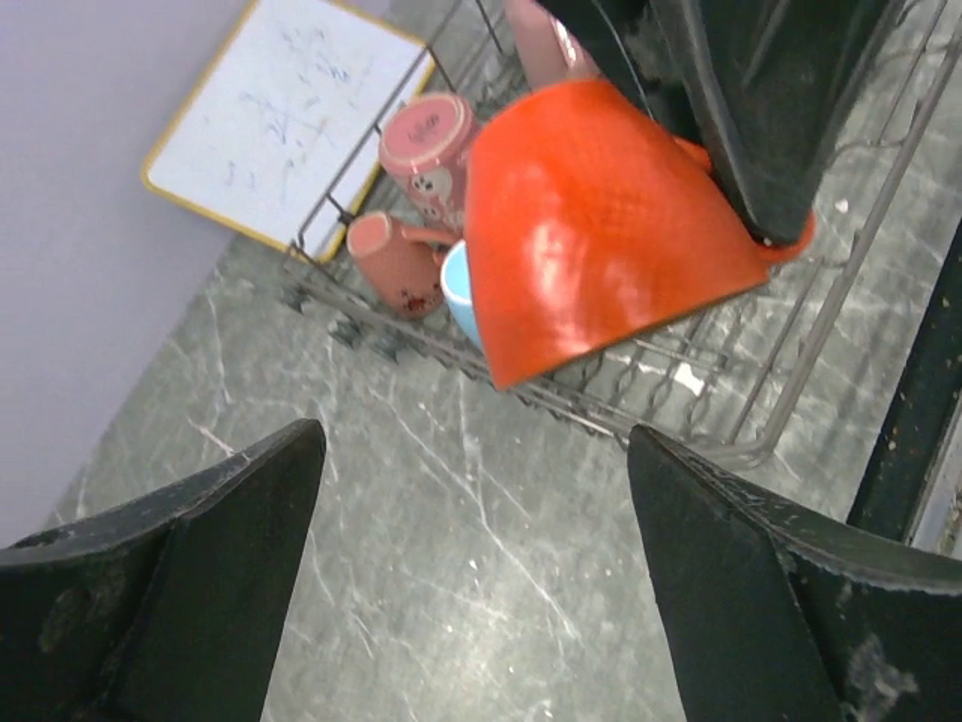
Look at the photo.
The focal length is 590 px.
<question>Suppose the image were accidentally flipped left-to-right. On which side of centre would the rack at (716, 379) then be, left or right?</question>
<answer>left</answer>
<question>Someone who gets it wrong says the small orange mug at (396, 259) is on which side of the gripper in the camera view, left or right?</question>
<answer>right</answer>
